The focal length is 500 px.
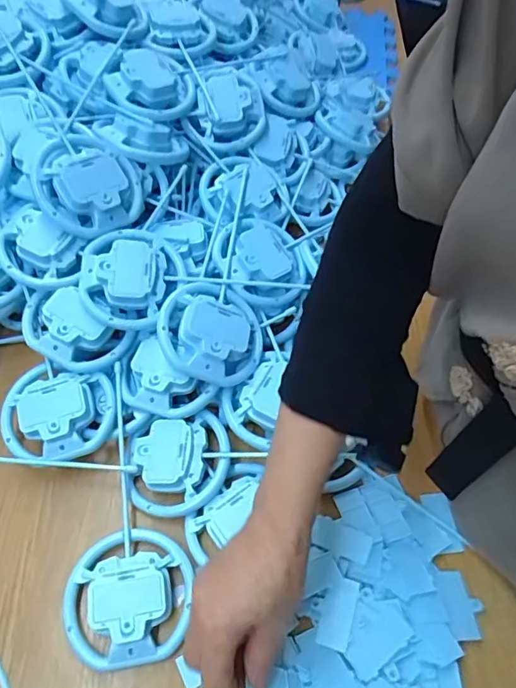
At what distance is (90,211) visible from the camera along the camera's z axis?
19.15 inches

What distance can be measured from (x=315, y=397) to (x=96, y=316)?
0.231 metres

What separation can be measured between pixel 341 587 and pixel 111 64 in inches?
23.29

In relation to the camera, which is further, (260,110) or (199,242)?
(260,110)

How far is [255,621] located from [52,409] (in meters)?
0.253

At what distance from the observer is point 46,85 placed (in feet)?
1.903

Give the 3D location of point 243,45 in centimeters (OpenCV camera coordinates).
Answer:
(-2.2, -43.3, 72.7)

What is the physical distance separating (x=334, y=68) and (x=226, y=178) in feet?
1.363

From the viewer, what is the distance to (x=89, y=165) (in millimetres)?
482

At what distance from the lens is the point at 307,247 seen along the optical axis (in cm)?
56.0

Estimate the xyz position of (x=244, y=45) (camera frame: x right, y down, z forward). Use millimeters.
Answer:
(-20, -434, 729)

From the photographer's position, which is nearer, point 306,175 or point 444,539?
point 444,539

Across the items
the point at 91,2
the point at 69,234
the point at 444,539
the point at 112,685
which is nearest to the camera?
the point at 112,685

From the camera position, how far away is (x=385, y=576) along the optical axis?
0.419 m

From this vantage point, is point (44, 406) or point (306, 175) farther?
point (306, 175)

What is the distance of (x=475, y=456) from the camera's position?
1.241 ft

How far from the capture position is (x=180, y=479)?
17.36 inches

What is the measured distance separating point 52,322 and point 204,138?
28.8cm

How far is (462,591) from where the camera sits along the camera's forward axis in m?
0.424

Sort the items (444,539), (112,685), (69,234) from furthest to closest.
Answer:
(69,234) > (444,539) > (112,685)

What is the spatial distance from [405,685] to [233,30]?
2.597 ft

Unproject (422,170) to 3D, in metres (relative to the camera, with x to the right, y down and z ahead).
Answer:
(0.090, -0.095, 0.274)

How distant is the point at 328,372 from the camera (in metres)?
0.372
